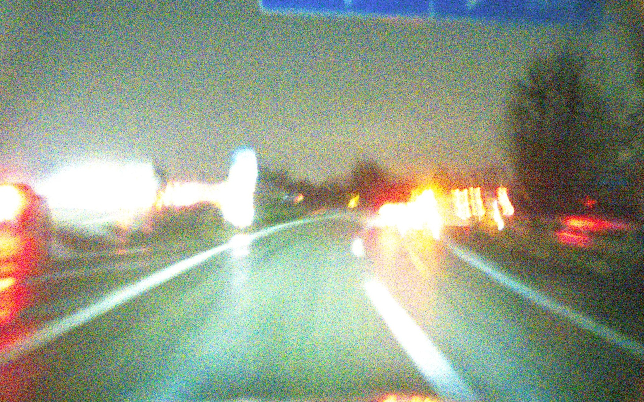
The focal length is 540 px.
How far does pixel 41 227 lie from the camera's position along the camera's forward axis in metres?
17.3

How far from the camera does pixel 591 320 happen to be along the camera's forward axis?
743cm

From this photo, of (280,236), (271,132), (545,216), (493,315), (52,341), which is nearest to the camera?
(52,341)

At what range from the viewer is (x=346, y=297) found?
28.6 ft

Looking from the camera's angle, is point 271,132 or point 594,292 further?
point 271,132

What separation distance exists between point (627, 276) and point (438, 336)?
7609 millimetres

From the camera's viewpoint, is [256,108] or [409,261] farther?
[256,108]

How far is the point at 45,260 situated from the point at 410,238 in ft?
51.9

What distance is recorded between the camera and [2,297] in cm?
793

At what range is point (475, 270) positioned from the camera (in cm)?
1279

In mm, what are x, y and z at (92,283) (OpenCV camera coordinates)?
(-4085, 1432, 9418)

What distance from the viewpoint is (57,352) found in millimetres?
5314

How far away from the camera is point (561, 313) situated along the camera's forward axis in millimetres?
8055

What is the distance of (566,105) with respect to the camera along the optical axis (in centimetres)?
2935

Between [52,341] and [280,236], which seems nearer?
[52,341]

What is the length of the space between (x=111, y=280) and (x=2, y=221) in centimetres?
940

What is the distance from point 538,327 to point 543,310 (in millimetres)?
1217

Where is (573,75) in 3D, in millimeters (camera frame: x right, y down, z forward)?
(14375, -6821, 31697)

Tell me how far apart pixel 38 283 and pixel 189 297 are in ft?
9.59

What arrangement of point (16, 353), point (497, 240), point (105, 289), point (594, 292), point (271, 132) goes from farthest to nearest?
point (271, 132)
point (497, 240)
point (594, 292)
point (105, 289)
point (16, 353)

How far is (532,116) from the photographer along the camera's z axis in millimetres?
31528

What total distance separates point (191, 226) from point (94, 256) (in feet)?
38.3

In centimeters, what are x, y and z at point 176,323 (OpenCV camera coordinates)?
(-186, 148, 671)
